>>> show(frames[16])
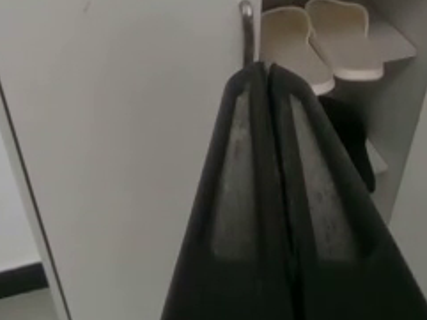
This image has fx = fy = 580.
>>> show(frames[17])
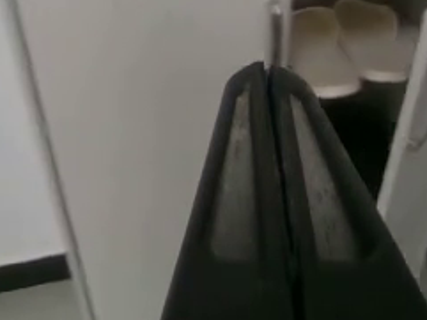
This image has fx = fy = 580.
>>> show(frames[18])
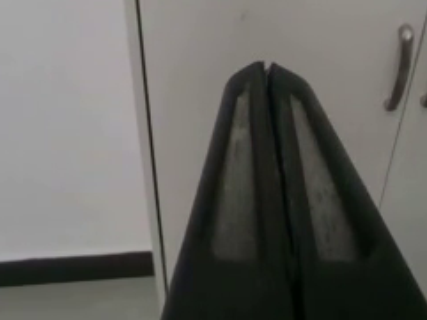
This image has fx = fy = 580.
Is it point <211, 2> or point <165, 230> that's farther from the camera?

That's point <165, 230>.

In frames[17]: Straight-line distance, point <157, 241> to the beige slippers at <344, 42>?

Around 12.5 in, point to point.

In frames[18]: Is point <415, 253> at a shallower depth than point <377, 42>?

No

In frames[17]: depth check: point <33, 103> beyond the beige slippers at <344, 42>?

No

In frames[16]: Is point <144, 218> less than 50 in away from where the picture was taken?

Yes

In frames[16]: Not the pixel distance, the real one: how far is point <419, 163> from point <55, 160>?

Looks like 17.4 in.

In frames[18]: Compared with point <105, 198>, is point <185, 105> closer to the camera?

Yes

